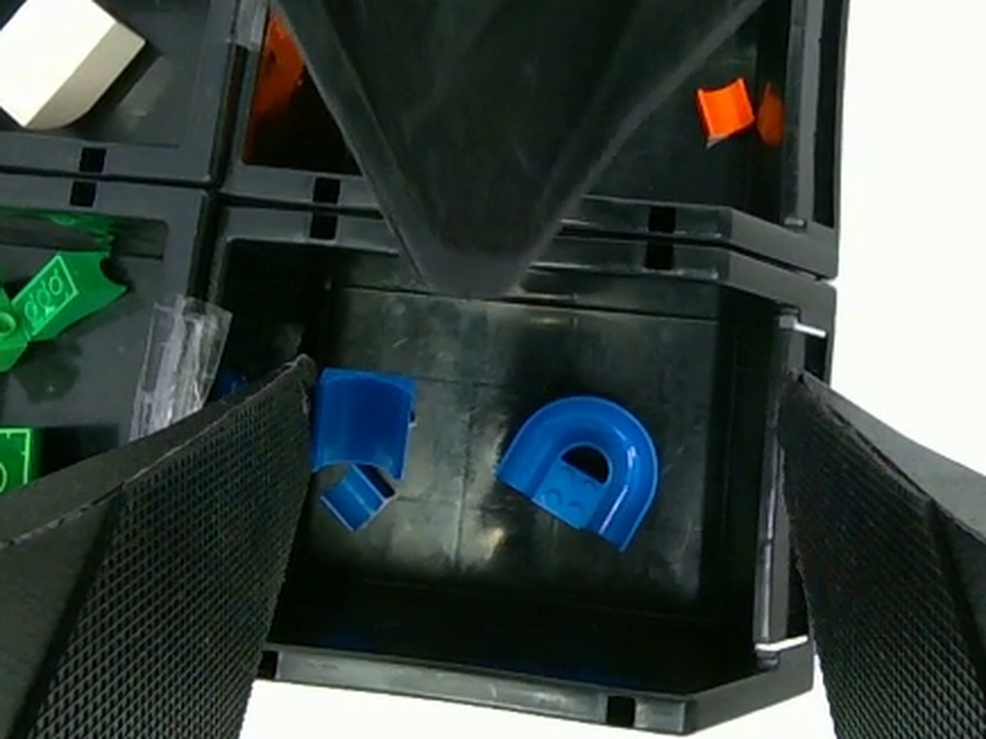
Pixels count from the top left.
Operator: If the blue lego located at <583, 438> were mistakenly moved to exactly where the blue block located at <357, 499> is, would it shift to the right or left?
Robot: left
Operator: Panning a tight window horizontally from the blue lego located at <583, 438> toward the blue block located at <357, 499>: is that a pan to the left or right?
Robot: left
